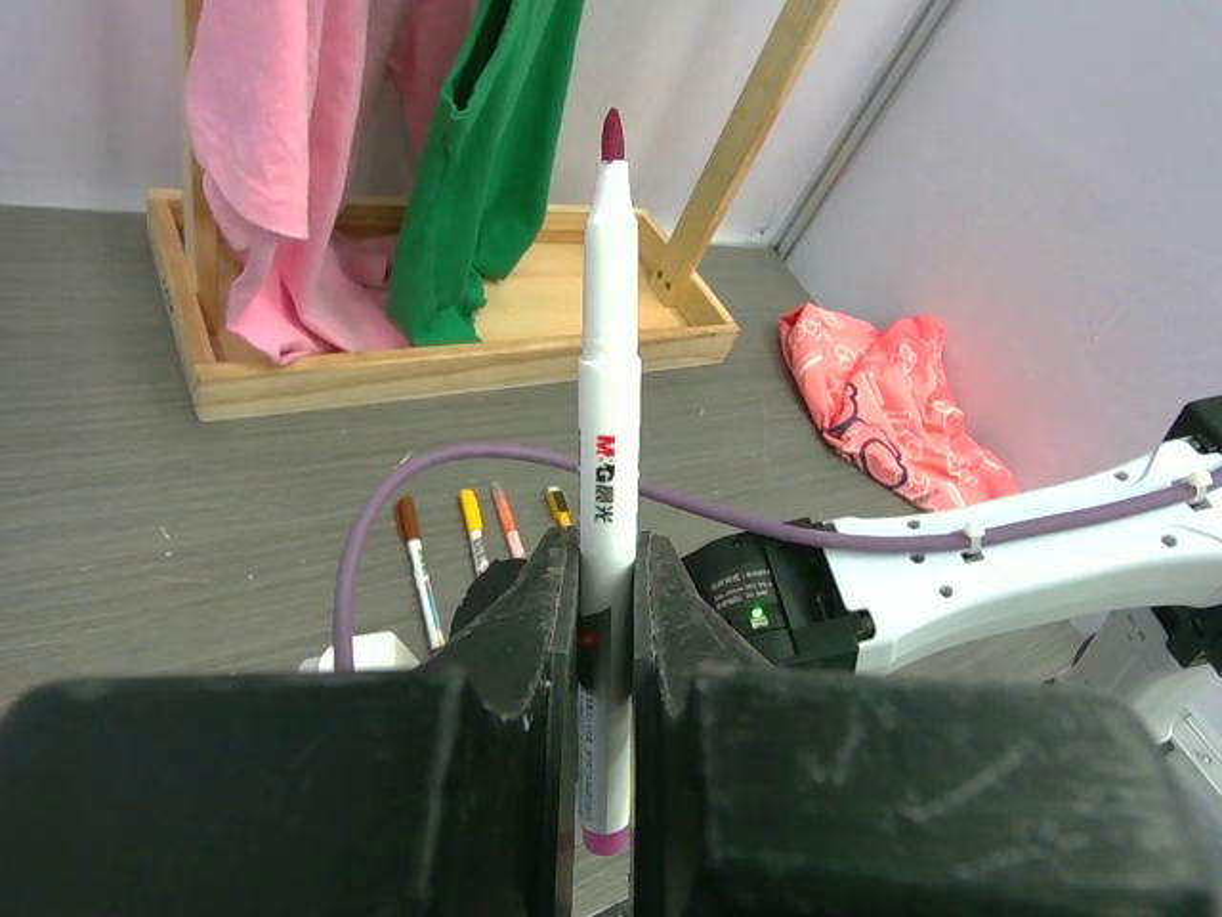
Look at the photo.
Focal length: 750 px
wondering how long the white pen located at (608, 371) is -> 13.3 cm.
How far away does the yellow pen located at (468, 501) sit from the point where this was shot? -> 62.7 cm.
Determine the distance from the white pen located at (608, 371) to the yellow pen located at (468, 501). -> 52.8 cm.
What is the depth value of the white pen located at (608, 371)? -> 11.5 cm.
